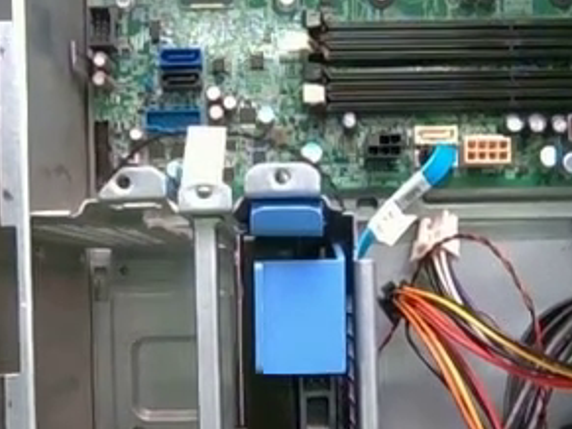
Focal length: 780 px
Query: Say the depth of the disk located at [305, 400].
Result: 17.9 cm
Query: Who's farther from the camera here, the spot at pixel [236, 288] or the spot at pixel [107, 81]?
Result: the spot at pixel [107, 81]
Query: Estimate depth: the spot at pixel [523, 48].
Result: 32.0 cm
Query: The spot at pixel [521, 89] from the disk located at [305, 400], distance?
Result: 18.9 cm
